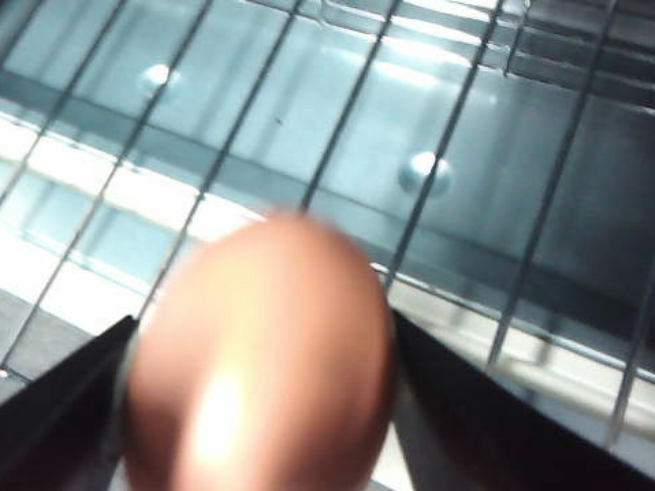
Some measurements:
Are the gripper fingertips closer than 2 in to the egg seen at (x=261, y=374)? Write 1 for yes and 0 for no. 1
